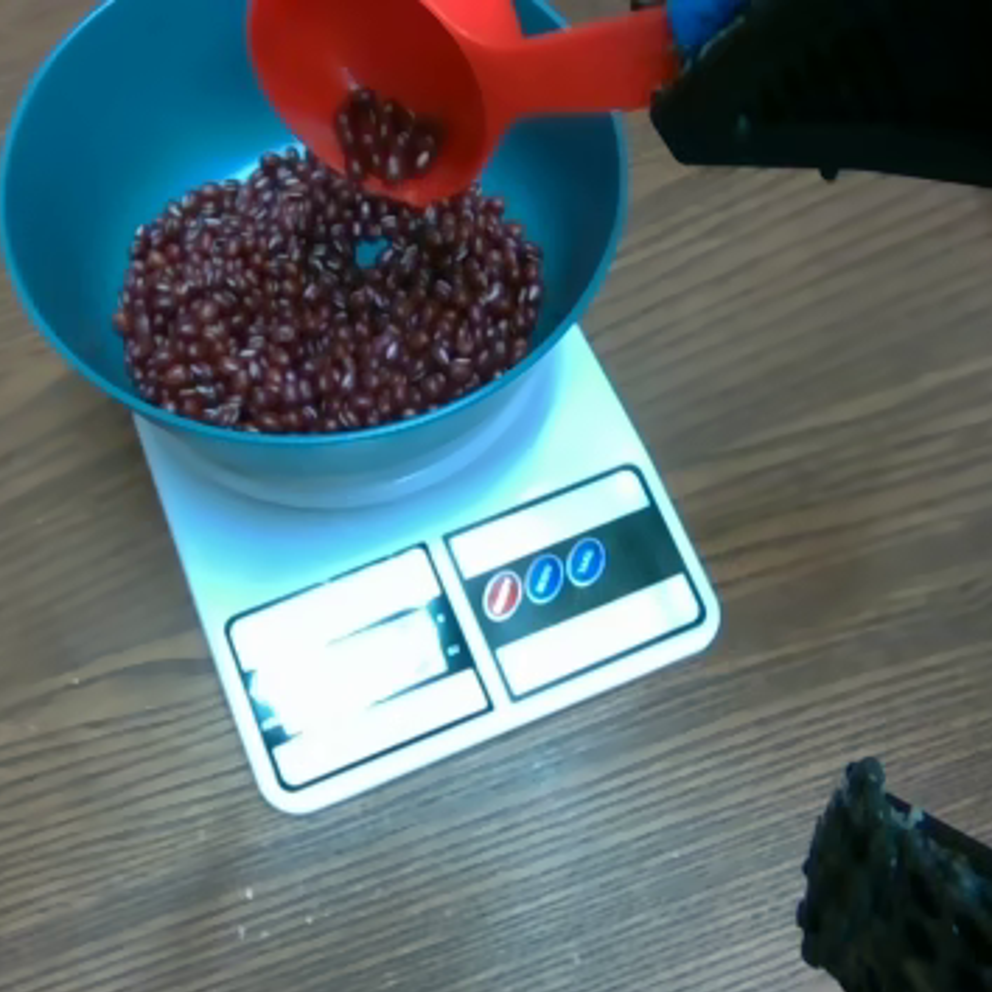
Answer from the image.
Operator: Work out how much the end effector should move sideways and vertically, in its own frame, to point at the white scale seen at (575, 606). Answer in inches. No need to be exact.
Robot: The alignment correction needed for the white scale seen at (575, 606) in the tool frame is 2 inches to the right and 3 inches down.
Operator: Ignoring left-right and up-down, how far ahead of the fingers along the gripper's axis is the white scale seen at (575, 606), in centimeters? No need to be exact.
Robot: Along the tool axis, the white scale seen at (575, 606) sits beyond the tool tip by 17 centimeters.
